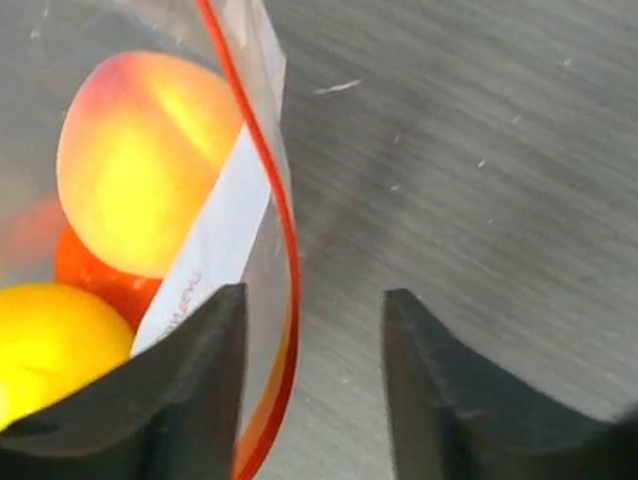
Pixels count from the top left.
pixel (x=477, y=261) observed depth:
0.324 m
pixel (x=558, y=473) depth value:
0.046 m
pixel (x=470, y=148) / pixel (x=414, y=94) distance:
0.039 m
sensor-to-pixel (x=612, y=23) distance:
0.318 m
